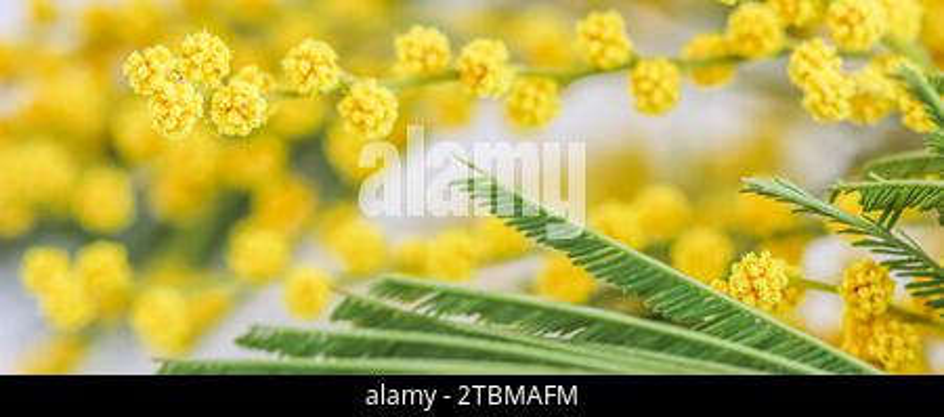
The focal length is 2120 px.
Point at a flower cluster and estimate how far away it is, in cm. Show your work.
Location: (183, 86)
Opposite edges: (124, 63), (267, 112)
Span in pixels = √((267 − 124)² + (112 − 63)²) = 151 px
Physical span ≈ 1.9 cm
Distance = focal length × physical span ÷ span in pixels = 2120 × 1.9 ÷ 151 = 26.7 cm
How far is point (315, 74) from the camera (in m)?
0.280
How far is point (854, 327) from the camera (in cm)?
28.1
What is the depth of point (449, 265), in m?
0.341
